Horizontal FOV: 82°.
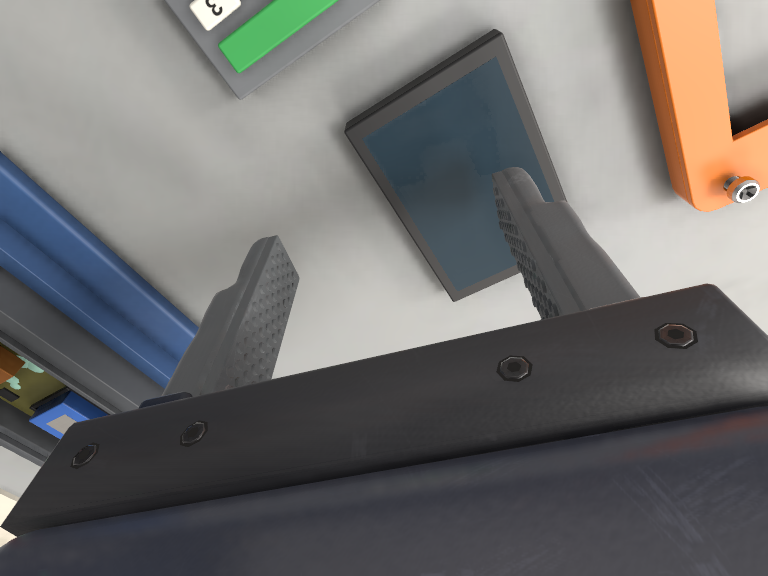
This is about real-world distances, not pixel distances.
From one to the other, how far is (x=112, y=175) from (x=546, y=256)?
0.552 feet

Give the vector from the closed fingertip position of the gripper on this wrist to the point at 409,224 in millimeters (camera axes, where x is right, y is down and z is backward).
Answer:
(9, -5, -22)

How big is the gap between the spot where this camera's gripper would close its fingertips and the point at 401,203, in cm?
2.2

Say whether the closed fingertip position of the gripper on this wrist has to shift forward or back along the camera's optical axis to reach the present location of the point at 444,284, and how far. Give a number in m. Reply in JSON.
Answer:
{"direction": "forward", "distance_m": 0.040}

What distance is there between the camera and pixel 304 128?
0.165 metres

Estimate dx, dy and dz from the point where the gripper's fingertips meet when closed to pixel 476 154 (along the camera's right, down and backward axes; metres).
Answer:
(0.032, -0.028, -0.005)

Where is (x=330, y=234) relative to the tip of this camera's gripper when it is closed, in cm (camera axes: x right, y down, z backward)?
(-2.5, -0.3, -3.7)

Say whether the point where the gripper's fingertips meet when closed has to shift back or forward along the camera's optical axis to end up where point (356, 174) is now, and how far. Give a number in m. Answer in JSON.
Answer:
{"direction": "forward", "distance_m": 0.021}

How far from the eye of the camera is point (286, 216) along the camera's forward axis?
187 mm

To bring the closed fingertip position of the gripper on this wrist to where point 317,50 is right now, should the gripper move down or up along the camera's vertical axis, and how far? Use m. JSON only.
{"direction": "up", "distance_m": 0.060}

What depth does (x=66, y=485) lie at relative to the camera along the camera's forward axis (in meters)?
0.069

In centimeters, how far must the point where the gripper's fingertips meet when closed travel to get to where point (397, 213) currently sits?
2.2

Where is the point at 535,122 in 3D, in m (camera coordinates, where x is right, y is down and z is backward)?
(0.053, -0.058, -0.154)

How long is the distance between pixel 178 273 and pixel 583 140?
18.2cm

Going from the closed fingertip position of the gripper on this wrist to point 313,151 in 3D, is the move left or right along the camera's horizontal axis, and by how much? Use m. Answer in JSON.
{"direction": "left", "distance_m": 0.029}

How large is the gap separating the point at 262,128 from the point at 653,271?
0.183m

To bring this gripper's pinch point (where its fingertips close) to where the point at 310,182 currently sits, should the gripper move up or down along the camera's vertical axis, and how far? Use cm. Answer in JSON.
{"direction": "up", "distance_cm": 2.2}

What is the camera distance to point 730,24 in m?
0.146

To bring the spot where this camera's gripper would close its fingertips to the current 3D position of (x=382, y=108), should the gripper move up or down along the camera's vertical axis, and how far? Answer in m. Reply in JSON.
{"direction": "up", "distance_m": 0.041}

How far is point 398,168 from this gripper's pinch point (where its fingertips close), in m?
0.025
